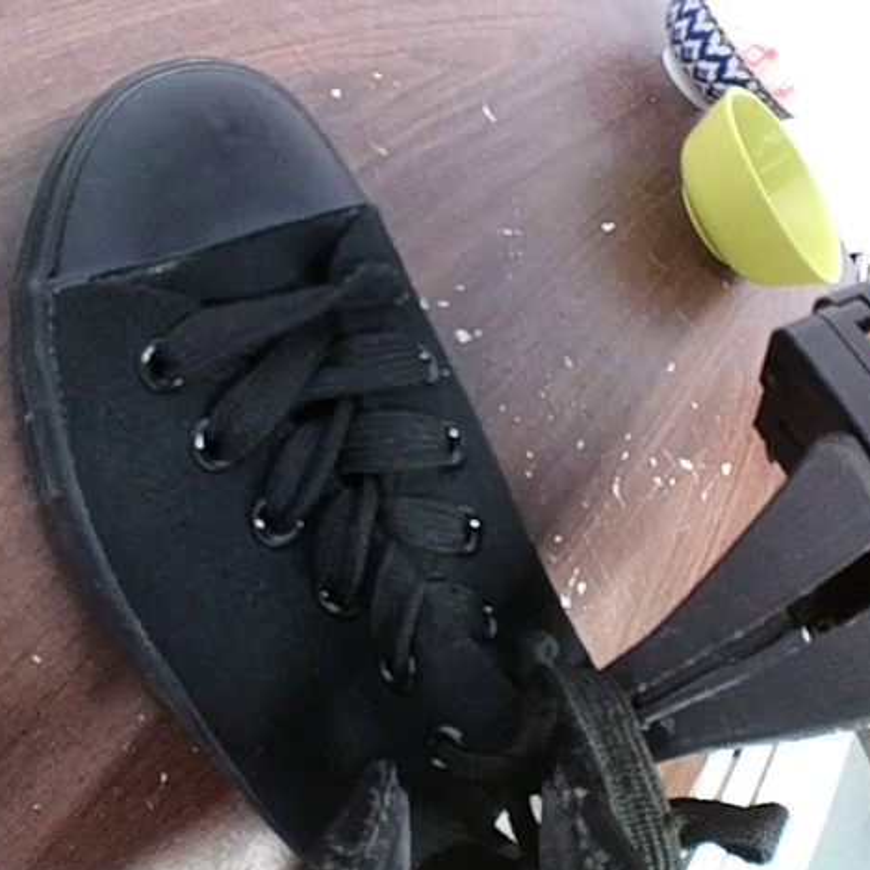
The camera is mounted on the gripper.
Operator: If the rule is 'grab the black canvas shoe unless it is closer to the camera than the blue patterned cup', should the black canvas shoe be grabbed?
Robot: no
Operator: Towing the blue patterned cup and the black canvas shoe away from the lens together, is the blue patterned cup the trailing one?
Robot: no
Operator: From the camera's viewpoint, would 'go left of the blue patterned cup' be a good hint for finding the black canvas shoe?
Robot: yes
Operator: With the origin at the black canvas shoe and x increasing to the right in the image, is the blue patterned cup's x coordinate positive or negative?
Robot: positive
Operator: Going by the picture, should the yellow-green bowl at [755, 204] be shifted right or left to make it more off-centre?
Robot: right
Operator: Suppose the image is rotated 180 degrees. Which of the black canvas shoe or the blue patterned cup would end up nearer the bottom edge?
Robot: the blue patterned cup
